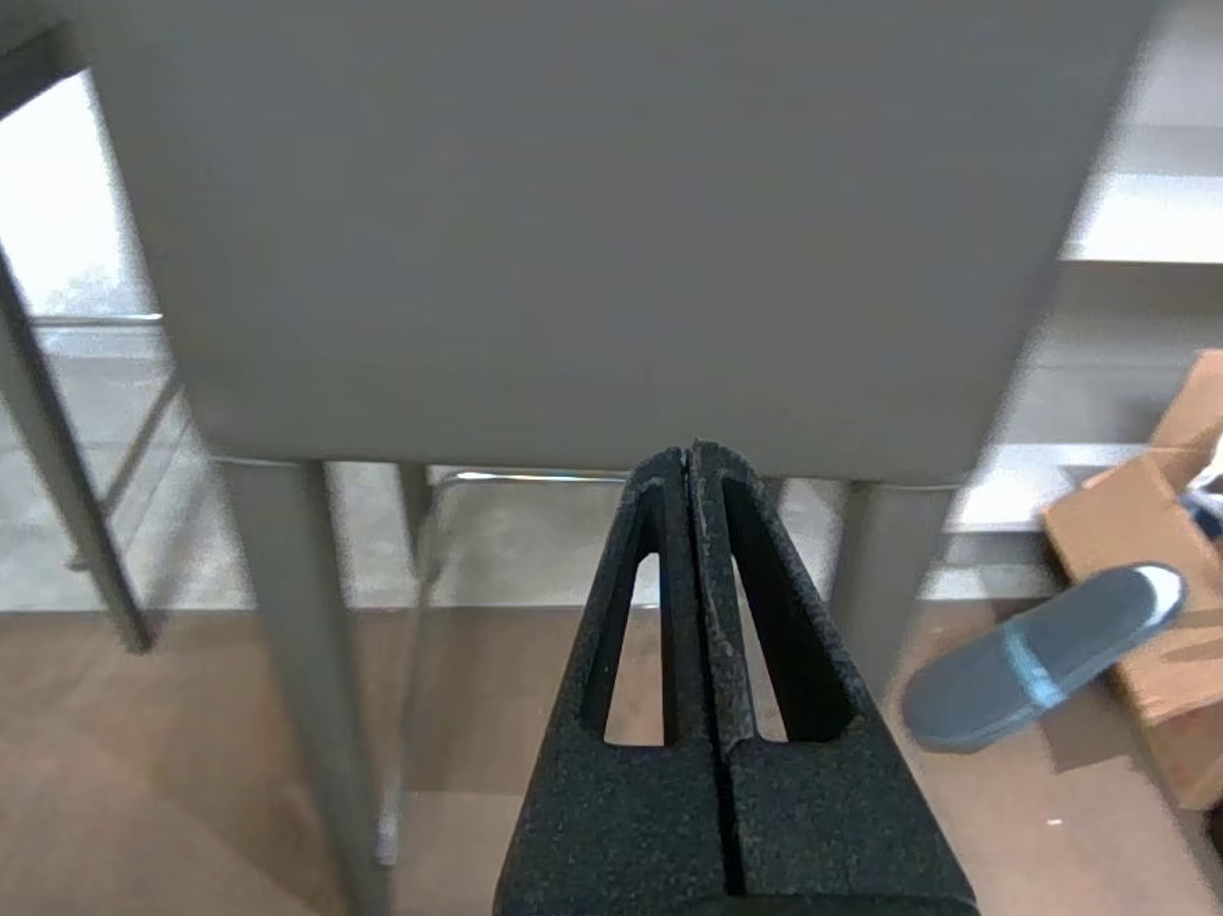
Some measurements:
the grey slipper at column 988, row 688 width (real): 9.6 centimeters
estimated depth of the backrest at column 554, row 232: 32.9 centimeters
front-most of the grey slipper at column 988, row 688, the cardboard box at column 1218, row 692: the cardboard box
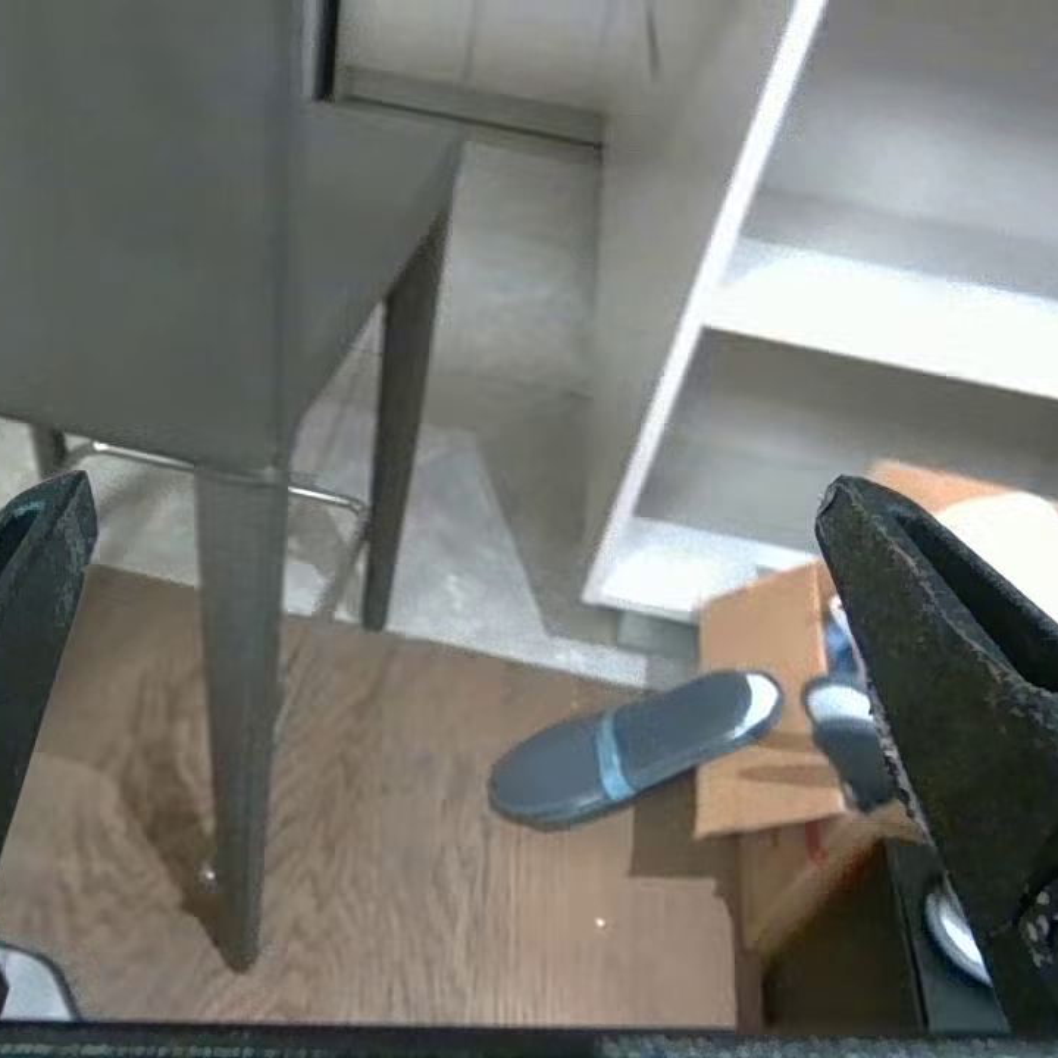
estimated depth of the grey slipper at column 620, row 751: 87.5 centimeters
